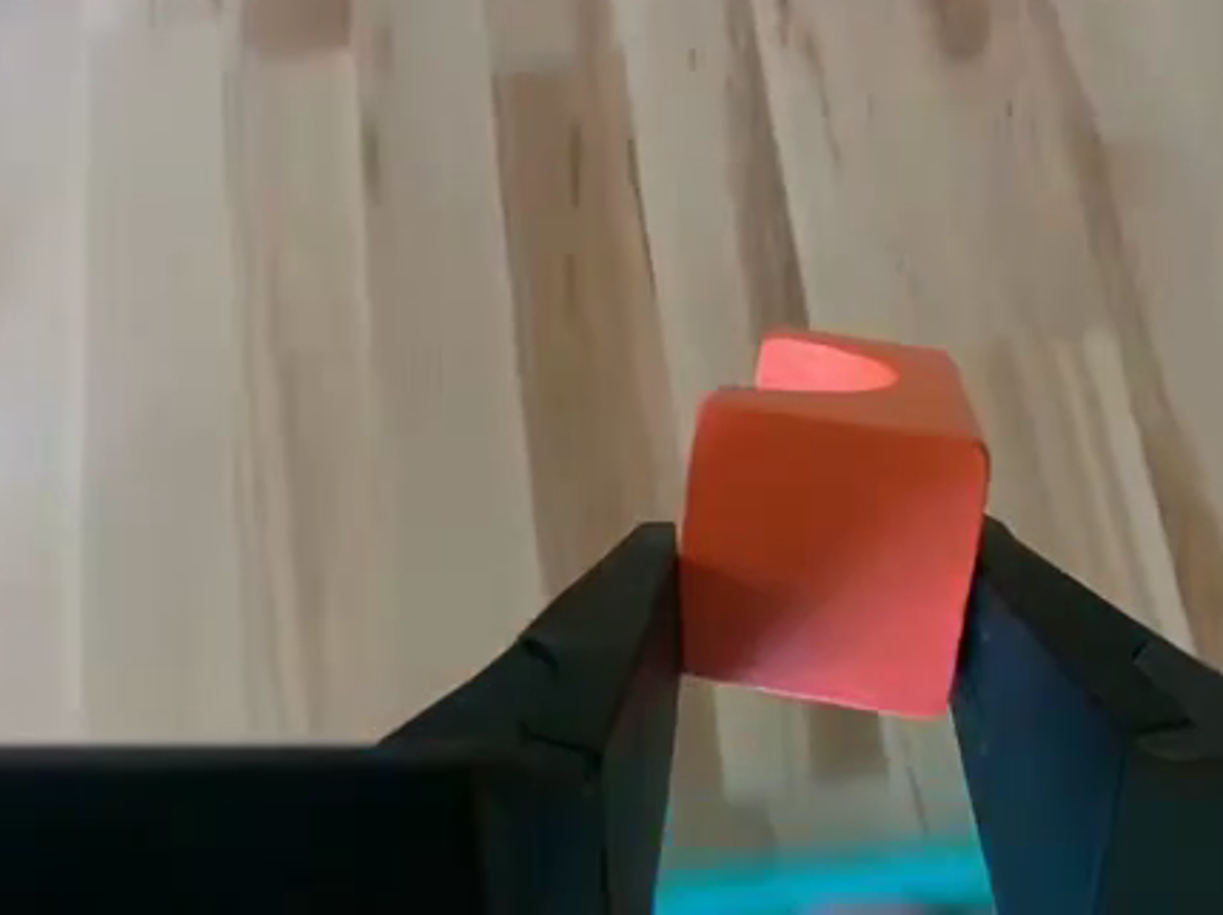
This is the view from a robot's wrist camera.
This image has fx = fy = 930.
Can you estimate how wide the red block actually is in centimeters? about 2.9 centimetres
Work out how far the red block is from the camera's viewpoint. Report lengths in centimeters. about 9.1 centimetres
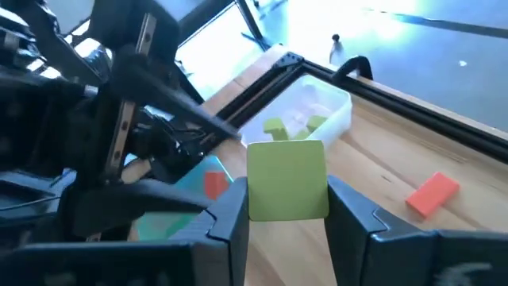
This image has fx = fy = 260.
Work out how far the yellow-green block at pixel [286, 179] is from the camera's viewpoint. Report lengths in centimeters. about 9.8 centimetres
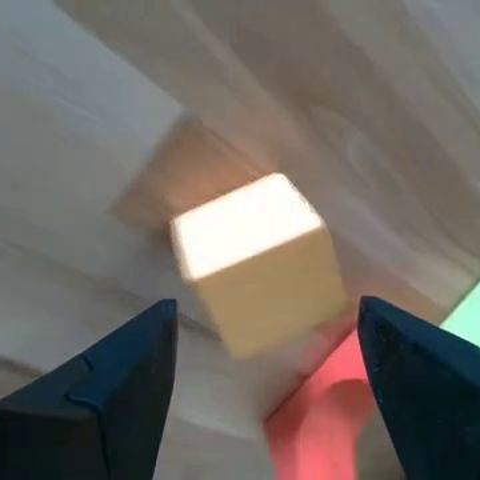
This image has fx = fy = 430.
Work out how far the red block at pixel [332, 408] is from the camera's viewpoint. Report lengths in centimeters. about 15.9 centimetres
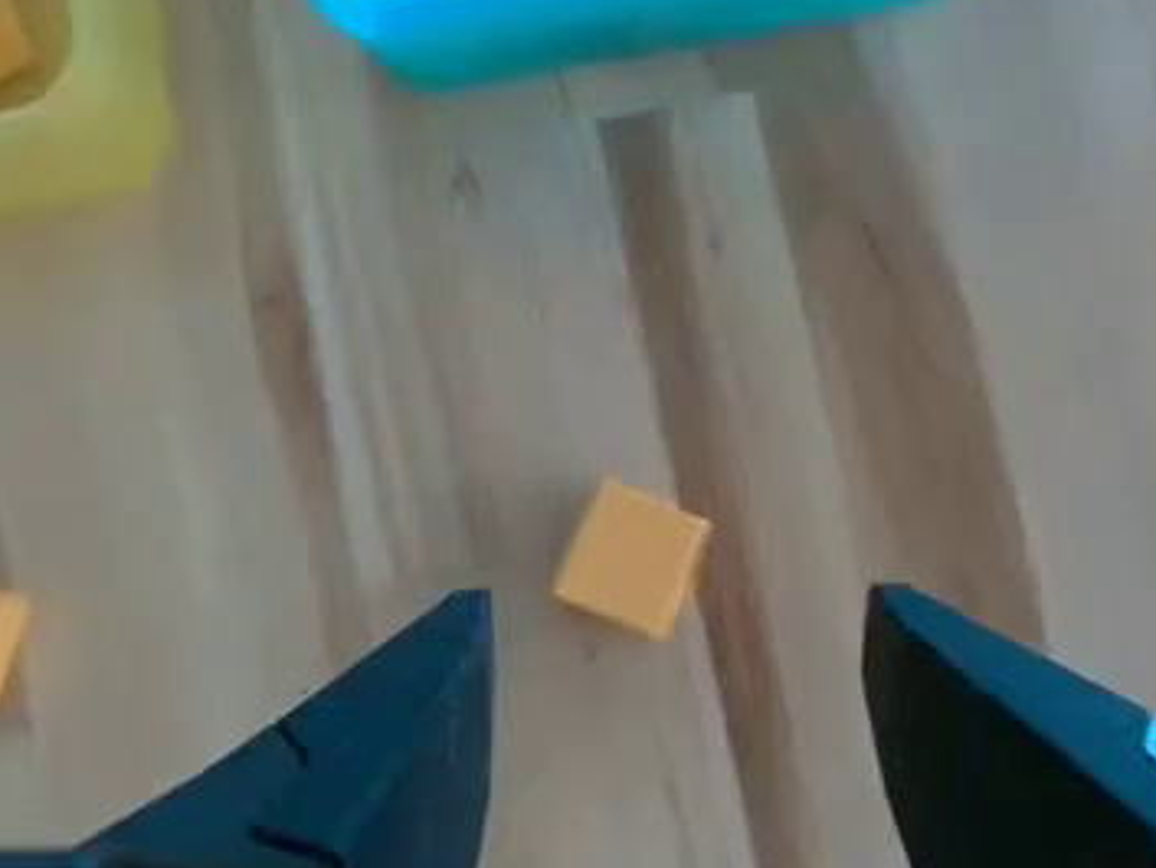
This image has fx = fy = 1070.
Work out how far the small orange cube is from the camera's viewpoint. Report lengths in centimeters. about 25.5 centimetres
